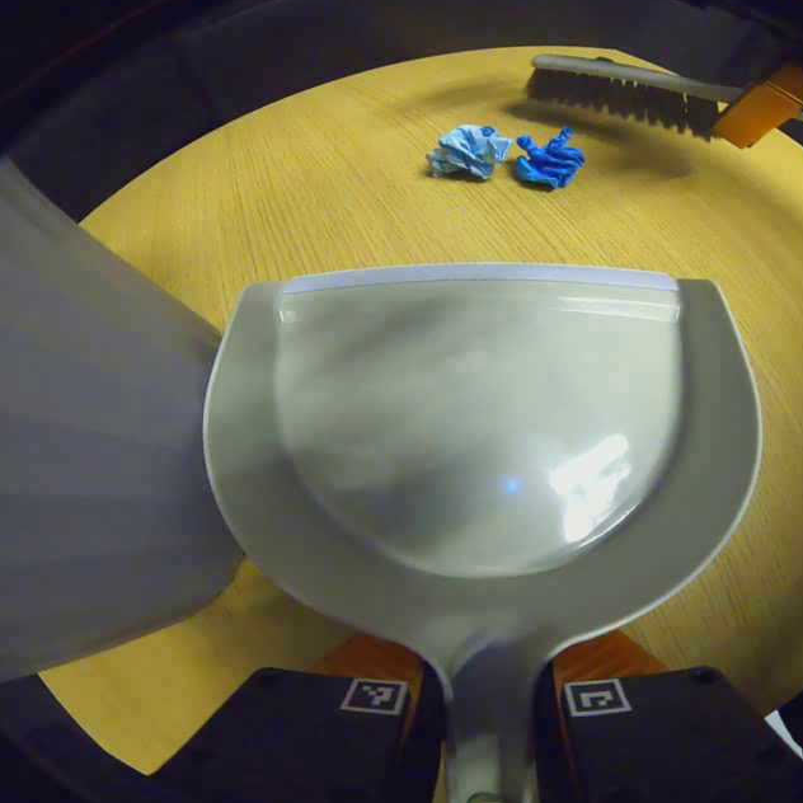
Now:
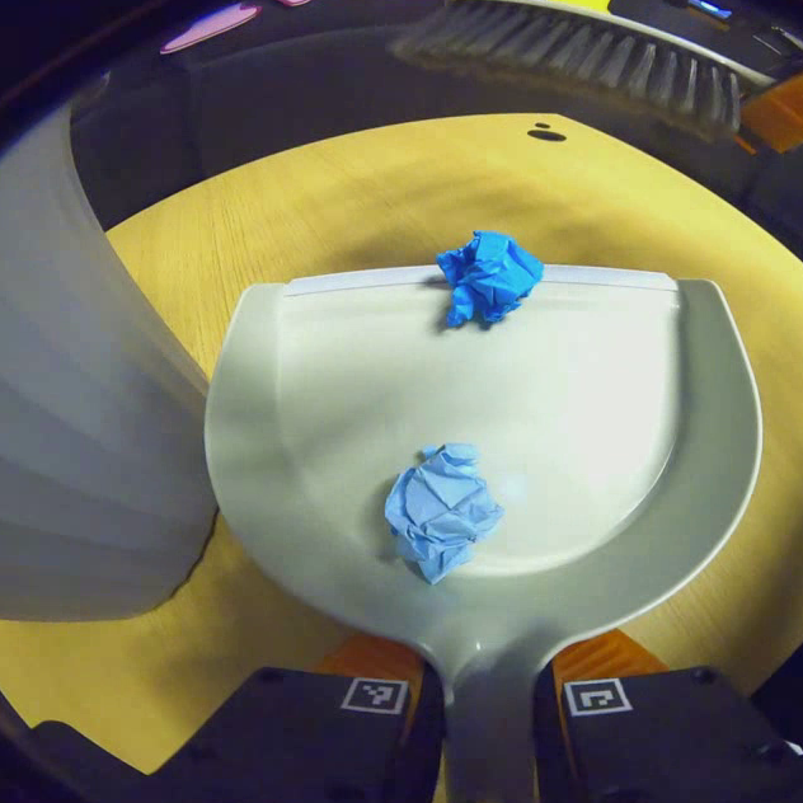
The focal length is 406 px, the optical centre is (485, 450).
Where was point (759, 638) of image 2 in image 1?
[789, 643]
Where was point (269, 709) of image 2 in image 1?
on the gripper
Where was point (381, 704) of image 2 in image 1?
on the gripper
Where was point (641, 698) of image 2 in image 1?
on the gripper
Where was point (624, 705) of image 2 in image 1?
on the gripper
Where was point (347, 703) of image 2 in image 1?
on the gripper
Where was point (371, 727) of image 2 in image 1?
on the gripper
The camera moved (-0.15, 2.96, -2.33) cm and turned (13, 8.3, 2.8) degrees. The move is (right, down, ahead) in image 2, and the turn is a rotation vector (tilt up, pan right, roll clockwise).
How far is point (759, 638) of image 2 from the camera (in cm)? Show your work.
In image 1: (789, 643)
Lens distortion: too large to triangulate
Estimated depth ≈ 18.1 cm
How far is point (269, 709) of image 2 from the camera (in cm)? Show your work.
In image 1: it moves with the camera, so can't triangulate
Estimated depth ≈ 6.2 cm
